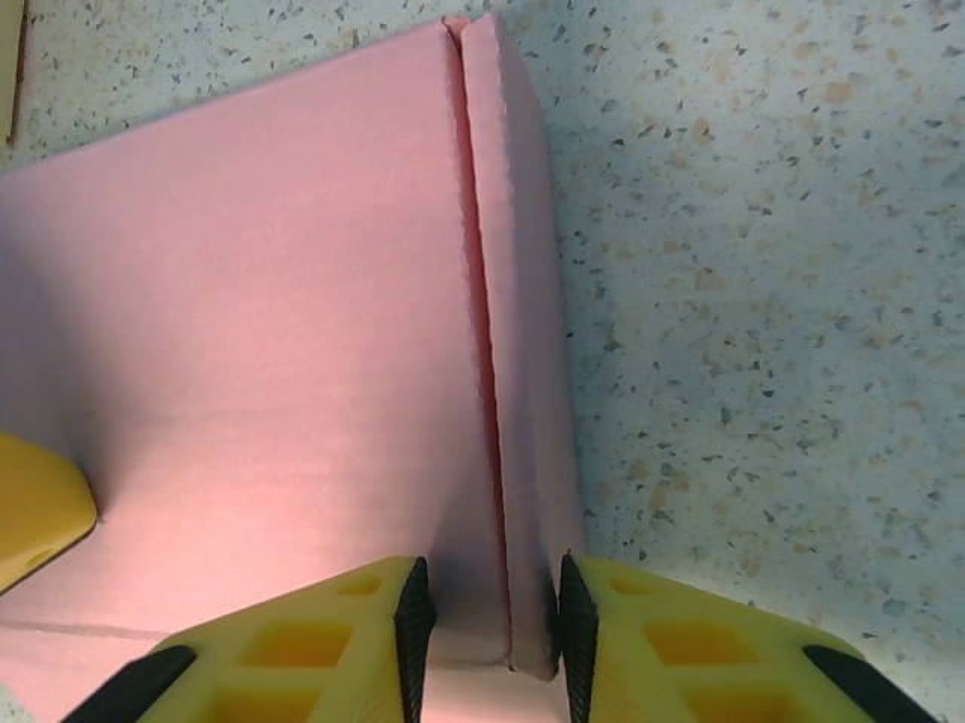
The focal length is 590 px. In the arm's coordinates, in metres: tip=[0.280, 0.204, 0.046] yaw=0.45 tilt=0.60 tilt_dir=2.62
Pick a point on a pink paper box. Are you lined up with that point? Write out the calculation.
Pink paper box: pixel (282, 302)
Going straight down, the gripper lands at: (493, 586)
Gap right in the picture ≈ -0.037 m
Gap up in the picture ≈ 0.047 m
Picture right, in the arm's axes = (cos(yaw), sin(yaw)) = (cos(0.45), sin(0.45)) = (0.900, 0.435)
Picture up, in the arm's axes = (-sin(yaw), cos(yaw)) = (-0.435, 0.900)
Move = gap right × picture right + gap up × picture up = -0.037 × (0.900, 0.435) + 0.047 × (-0.435, 0.900) = (-0.054, 0.026) m
Goal = tip + move = (0.280, 0.204) + (-0.054, 0.026) = (0.226, 0.230) m
Distance to move = √((-0.054)² + 0.026²) = 0.060 m
Lined up (within 0.02 m)? 0.060 ≥ 0.02, so no
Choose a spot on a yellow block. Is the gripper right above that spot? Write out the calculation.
Yellow block: pixel (49, 511)
Going straight down, the gripper lands at: (493, 586)
Gap right in the picture ≈ -0.081 m
Gap up in the picture ≈ 0.010 m
Picture right, in the arm's axes = (cos(yaw), sin(yaw)) = (cos(0.45), sin(0.45)) = (0.900, 0.435)
Picture up, in the arm's axes = (-sin(yaw), cos(yaw)) = (-0.435, 0.900)
Move = gap right × picture right + gap up × picture up = -0.081 × (0.900, 0.435) + 0.010 × (-0.435, 0.900) = (-0.077, -0.026) m
Goal = tip + move = (0.280, 0.204) + (-0.077, -0.026) = (0.203, 0.178) m
Distance to move = √((-0.077)² + (-0.026)²) = 0.081 m
Lined up (within 0.02 m)? 0.081 ≥ 0.02, so no
